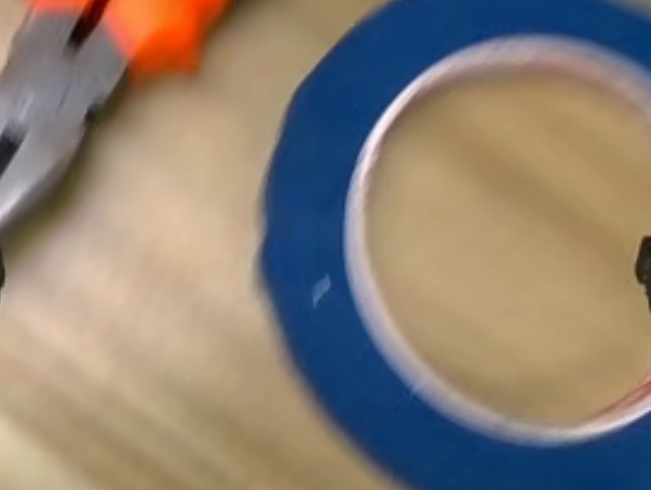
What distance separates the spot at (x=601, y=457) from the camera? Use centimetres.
That's 20.7 centimeters.
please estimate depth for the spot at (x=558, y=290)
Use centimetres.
It's 21.3 centimeters away.
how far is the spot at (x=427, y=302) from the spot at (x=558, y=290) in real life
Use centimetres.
Around 2.9 centimeters, point to point.
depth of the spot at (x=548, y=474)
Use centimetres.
I'd estimate 20.6 centimeters.
